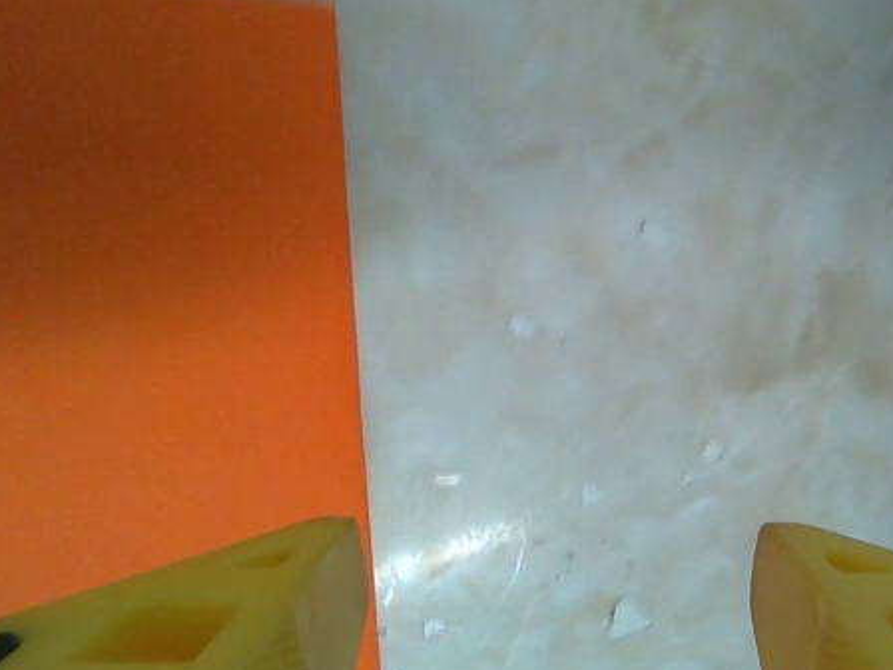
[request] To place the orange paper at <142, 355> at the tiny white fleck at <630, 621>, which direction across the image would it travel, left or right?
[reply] right
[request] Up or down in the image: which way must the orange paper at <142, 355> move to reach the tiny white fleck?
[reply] down
